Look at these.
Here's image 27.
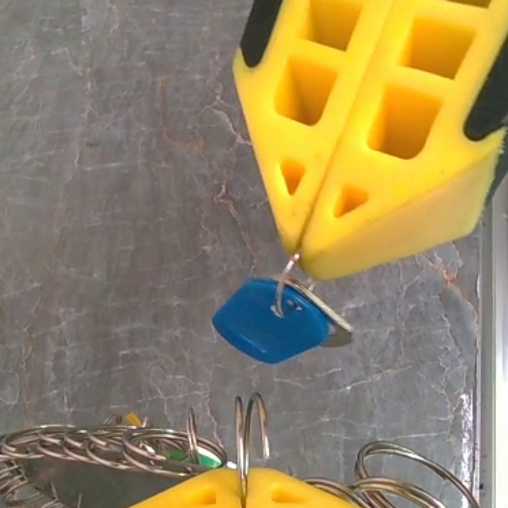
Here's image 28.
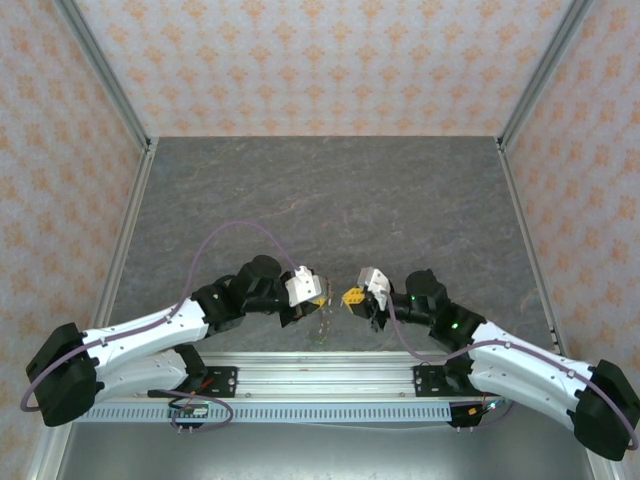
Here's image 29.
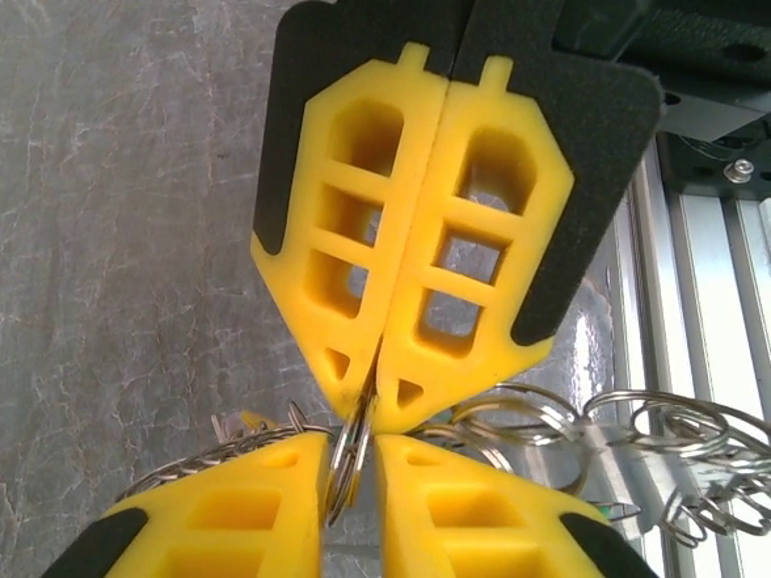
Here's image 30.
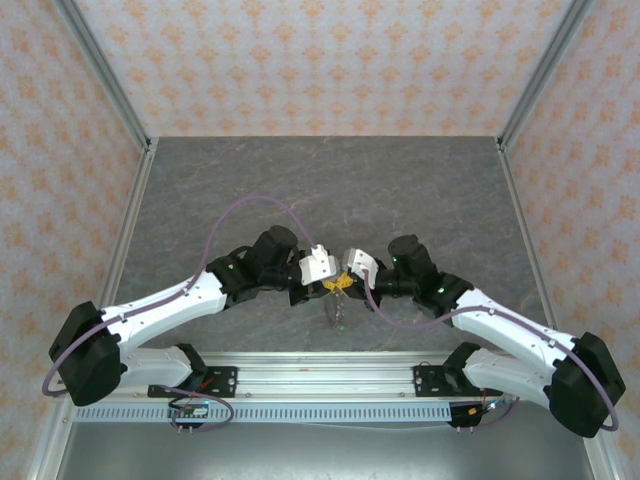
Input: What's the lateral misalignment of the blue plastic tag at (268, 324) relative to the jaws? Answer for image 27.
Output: right 0.5 cm
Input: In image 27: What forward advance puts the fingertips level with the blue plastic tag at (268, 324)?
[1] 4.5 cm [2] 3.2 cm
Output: 2
